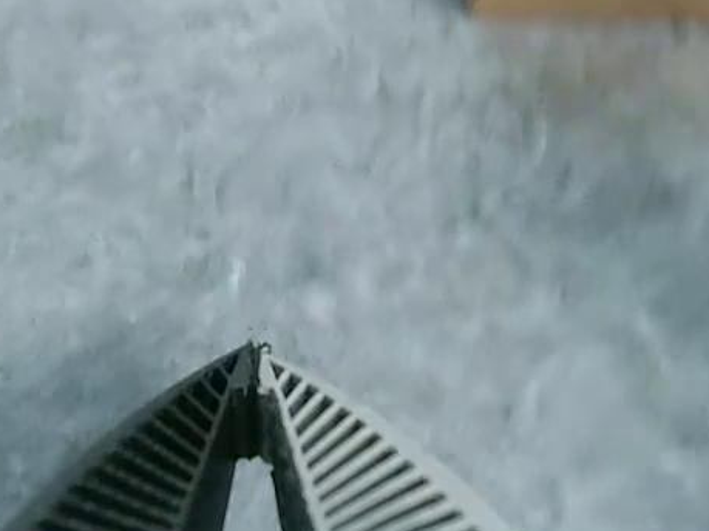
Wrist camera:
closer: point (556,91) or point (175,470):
Point (175,470)
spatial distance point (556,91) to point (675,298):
6 cm
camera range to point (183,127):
19 cm
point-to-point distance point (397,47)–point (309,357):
9 cm
